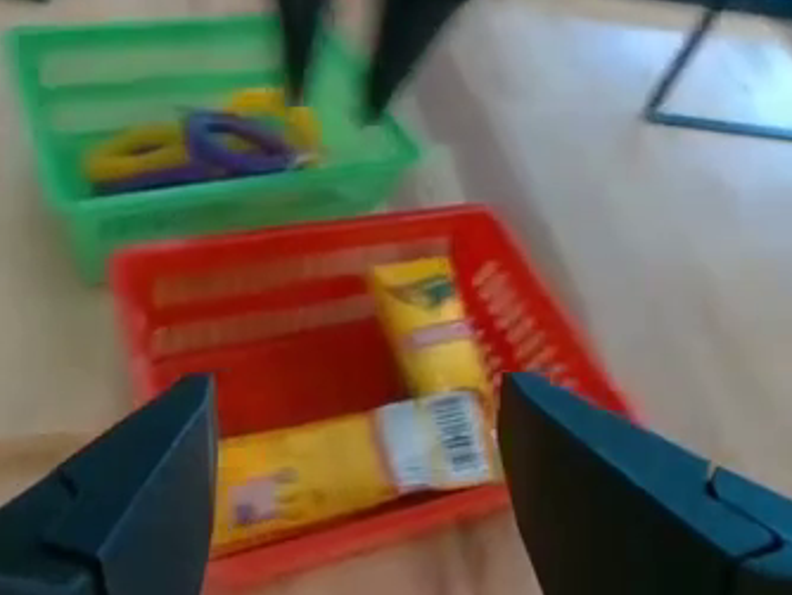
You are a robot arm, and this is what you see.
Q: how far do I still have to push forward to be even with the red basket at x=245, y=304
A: roughly 16.6 centimeters
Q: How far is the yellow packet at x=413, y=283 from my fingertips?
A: roughly 18.1 centimeters
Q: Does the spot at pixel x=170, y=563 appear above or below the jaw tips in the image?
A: below
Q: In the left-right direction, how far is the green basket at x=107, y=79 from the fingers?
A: left by 9.9 centimeters
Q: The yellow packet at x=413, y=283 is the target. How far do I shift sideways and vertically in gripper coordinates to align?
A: right by 3.2 centimeters; down by 5.1 centimeters
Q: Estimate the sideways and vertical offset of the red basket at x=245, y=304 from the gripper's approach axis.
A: left by 3.1 centimeters; down by 5.8 centimeters
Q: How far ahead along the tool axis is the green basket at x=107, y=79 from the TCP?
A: roughly 26.4 centimeters
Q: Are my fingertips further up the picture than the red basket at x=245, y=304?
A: no
